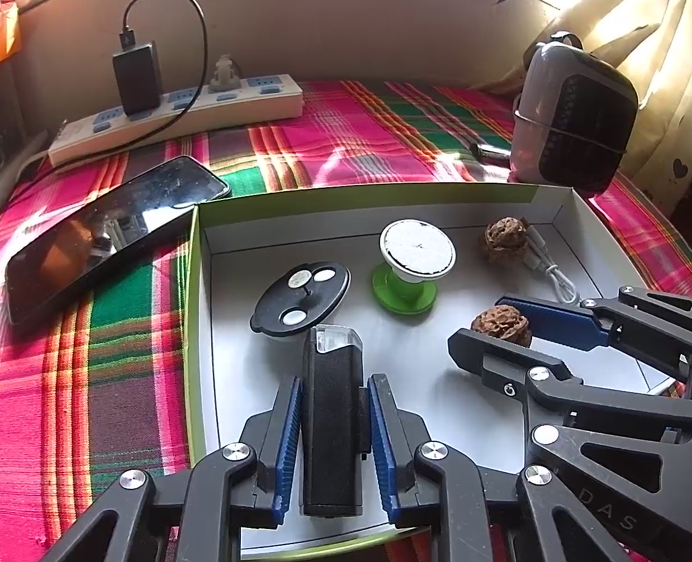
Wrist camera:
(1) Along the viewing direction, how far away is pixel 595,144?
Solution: 21.8 cm
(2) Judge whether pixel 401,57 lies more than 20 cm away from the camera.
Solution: yes
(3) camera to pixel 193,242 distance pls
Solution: 13.4 cm
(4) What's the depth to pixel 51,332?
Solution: 13.4 cm
